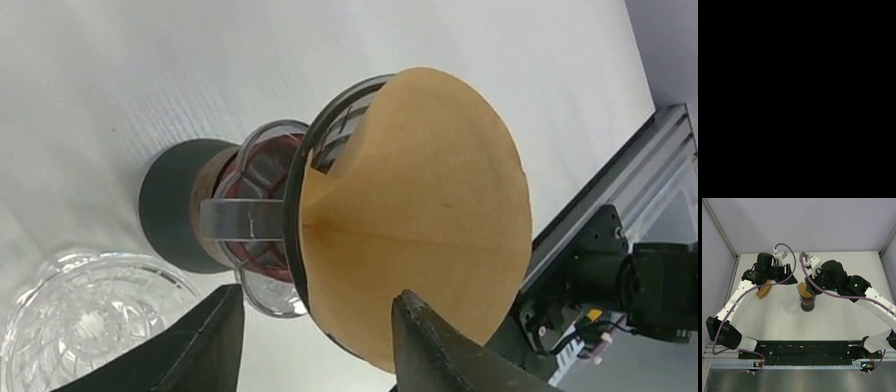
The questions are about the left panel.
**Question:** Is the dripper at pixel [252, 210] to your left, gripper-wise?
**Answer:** yes

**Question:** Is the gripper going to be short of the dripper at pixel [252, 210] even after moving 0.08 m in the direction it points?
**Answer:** no

